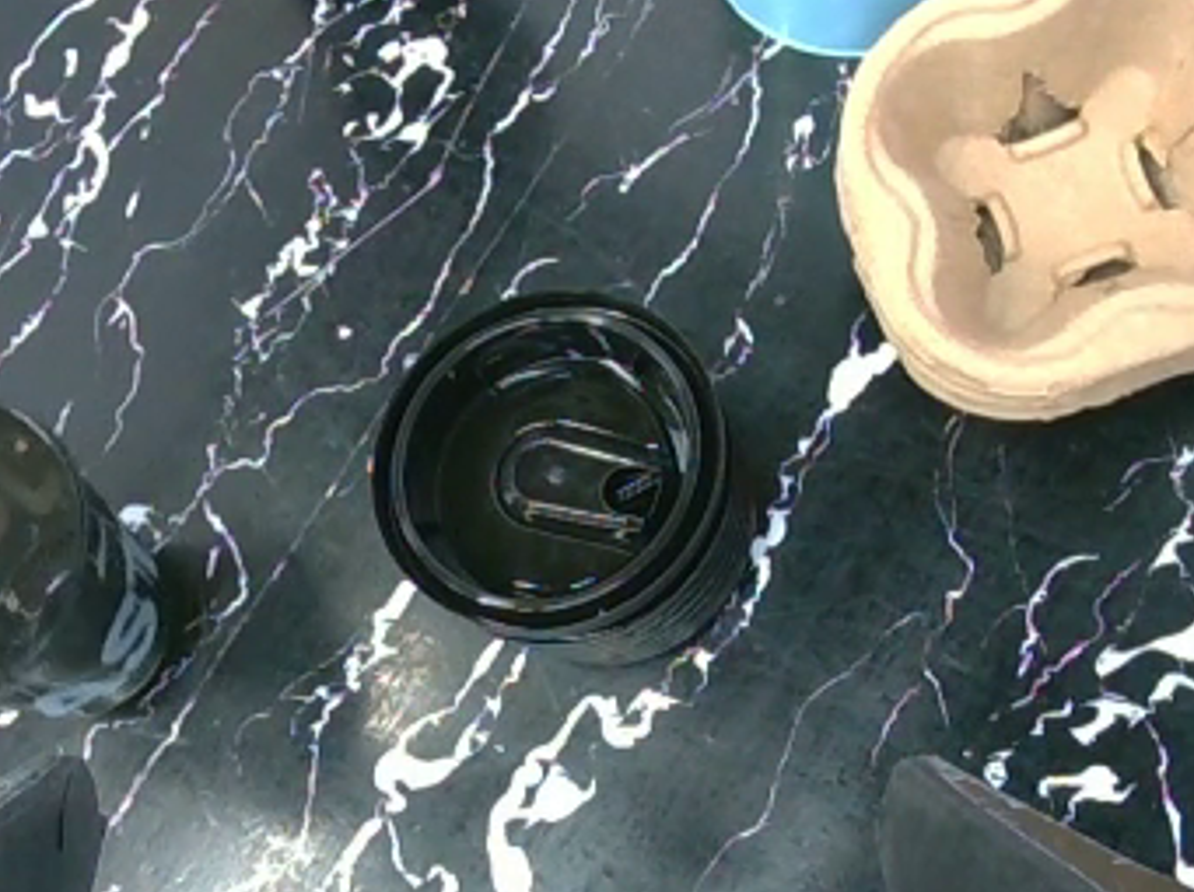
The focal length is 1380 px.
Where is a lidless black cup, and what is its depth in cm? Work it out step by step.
Location: (561, 494)
Opposite edges: (387, 545), (726, 432)
Apparent size = √((726 - 387)² + (545 - 432)²) = 357 px
Physical size ≈ 8.8 cm
Distance from the camera = focal length · physical size / apparent size = 1380 · 8.8 / 357 = 34.0 cm
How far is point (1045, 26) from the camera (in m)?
0.338
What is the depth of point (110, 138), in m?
0.505
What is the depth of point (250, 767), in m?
0.445
